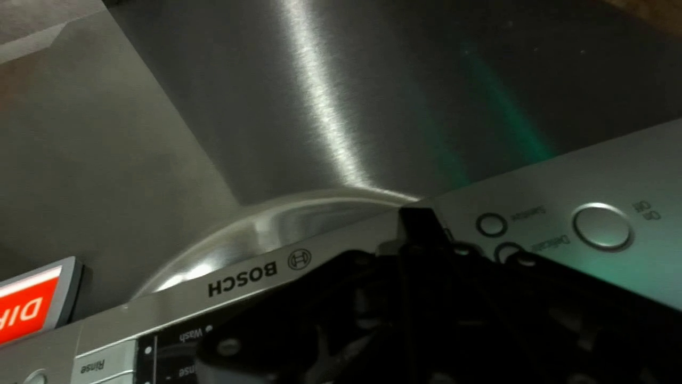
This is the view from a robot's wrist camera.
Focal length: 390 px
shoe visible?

No

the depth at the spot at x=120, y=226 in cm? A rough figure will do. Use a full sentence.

Relative to the camera, the spot at x=120, y=226 sits at a depth of 26 cm.

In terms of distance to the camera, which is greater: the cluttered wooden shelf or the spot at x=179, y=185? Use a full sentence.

I can't find the cluttered wooden shelf in this picture.

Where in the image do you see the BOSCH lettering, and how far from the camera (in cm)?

x=243, y=278, 18 cm

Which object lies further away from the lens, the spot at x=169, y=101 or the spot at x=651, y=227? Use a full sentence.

As for the spot at x=169, y=101 and the spot at x=651, y=227, the farther away is the spot at x=169, y=101.

